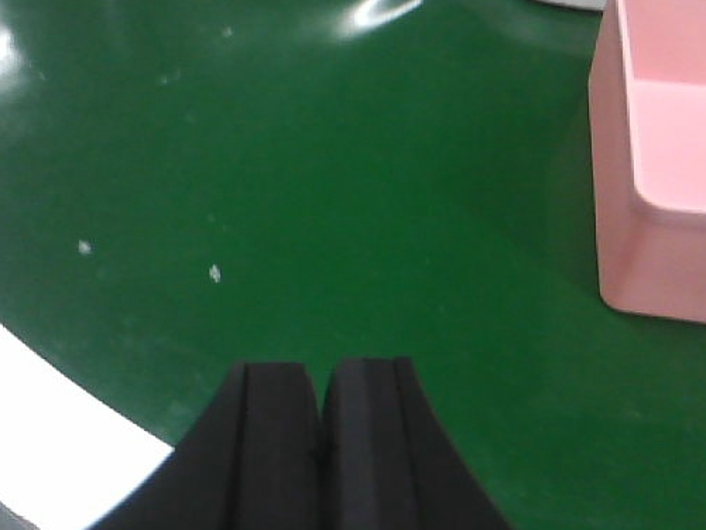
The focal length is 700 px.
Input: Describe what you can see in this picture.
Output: A shiny dark green surface with a few small pale specks fills most of the view, and a pink container is partly visible at the right edge. Two dark gripper fingers reach in from the bottom. There is a bright white area at the lower left, and part of a pale object shows at the top.
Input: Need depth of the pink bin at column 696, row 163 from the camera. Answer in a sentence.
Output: Measured from the camera, the pink bin at column 696, row 163 is 472 millimetres away.
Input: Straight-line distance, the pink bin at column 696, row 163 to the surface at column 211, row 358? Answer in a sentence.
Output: The vector from the pink bin at column 696, row 163 to the surface at column 211, row 358 has a length of 338 millimetres.
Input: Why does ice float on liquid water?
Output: Ice floats because water expands as it freezes, making ice less dense than liquid water.
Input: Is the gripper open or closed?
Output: It looks closed or very nearly closed, with its two dark fingers almost touching.
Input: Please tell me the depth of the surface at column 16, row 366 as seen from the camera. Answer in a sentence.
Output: The depth at the surface at column 16, row 366 is 350 millimetres.
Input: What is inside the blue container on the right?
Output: The container on the right is pink, not blue, and nothing can be seen in the part of it that's in view.
